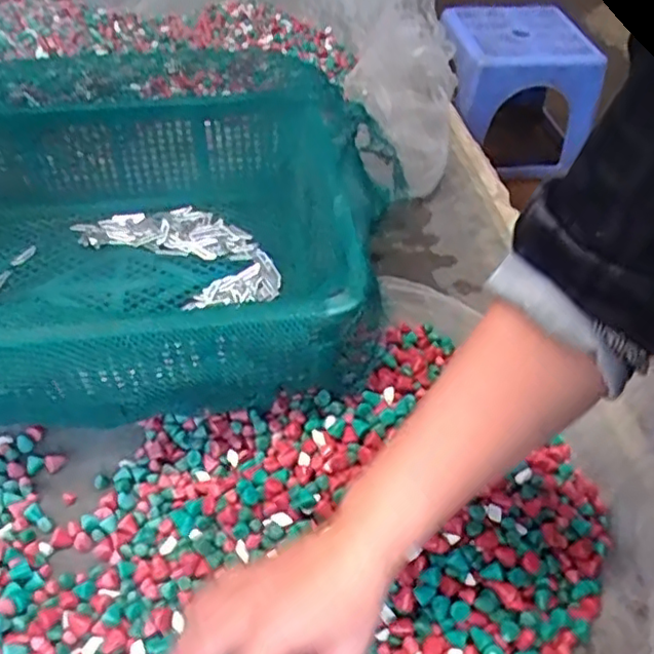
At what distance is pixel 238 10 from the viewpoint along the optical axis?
131.8cm

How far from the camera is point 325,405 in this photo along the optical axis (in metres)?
0.580

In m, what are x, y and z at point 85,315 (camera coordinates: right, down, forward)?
(-0.250, -0.012, 0.665)

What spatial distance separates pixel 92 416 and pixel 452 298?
15.66 inches

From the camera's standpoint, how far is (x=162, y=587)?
1.552 feet

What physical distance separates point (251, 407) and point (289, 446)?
0.185 ft

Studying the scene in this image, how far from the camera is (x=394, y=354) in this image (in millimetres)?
629

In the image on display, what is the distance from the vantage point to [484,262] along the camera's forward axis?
2.539ft

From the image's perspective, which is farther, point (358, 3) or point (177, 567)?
point (358, 3)

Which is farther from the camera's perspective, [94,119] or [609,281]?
[94,119]

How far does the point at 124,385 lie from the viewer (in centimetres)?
50.8

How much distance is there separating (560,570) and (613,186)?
0.315 meters

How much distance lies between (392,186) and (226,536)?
1.557 feet

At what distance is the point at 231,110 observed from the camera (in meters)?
0.819

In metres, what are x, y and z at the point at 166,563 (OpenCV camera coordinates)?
(-0.122, 0.180, 0.490)

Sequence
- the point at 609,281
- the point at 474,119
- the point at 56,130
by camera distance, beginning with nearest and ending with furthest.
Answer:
the point at 609,281 < the point at 56,130 < the point at 474,119

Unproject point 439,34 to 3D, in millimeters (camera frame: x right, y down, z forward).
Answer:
(199, -517, 1141)

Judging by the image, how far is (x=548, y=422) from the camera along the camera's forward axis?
0.378 metres

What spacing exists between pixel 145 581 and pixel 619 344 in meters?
0.373

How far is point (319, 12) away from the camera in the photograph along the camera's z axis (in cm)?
127.2

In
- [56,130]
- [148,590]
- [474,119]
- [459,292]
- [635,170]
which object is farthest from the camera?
[474,119]

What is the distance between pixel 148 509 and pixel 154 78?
0.768 meters

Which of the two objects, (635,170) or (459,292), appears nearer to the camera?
(635,170)
